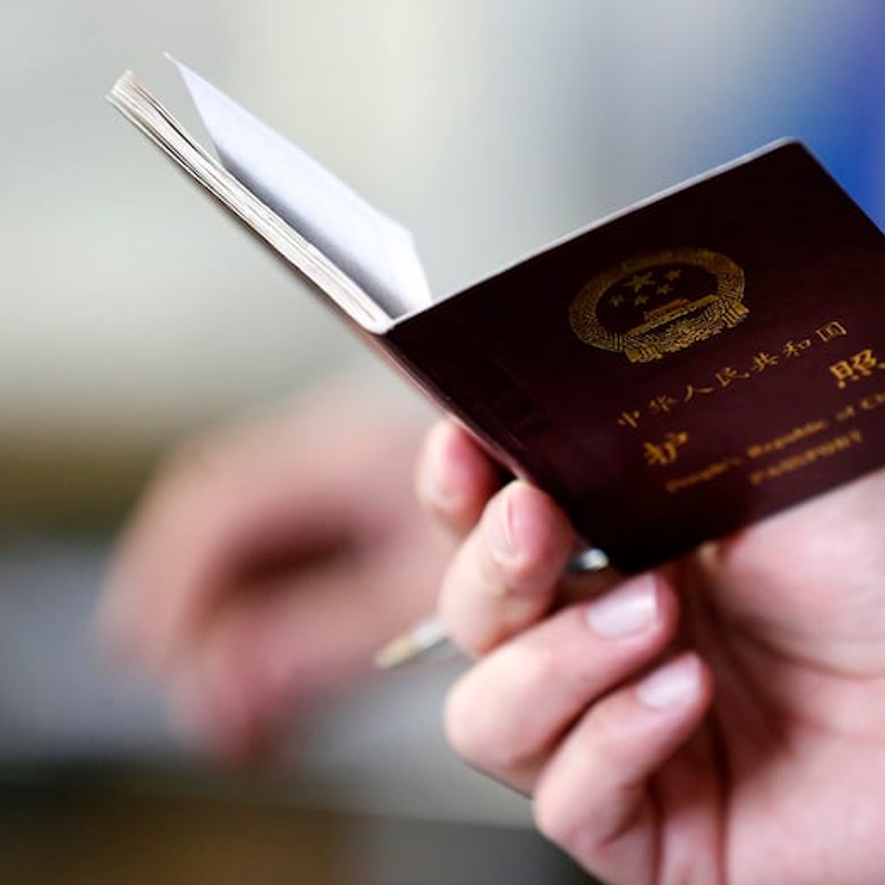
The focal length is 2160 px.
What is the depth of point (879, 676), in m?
0.516
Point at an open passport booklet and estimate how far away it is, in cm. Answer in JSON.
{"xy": [640, 331], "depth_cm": 38.4}
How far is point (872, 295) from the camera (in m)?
0.390
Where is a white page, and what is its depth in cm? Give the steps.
Position in the image: (315, 203)
Edge pixels: (169, 57), (431, 302)
Size in pixels = sqrt((431 - 169)**2 + (302 - 57)**2) = 359 px
True size ~ 6.7 cm
Depth = focal length * true size / size in pixels = 2160 * 6.7 / 359 = 40.3 cm
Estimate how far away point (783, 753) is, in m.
0.512
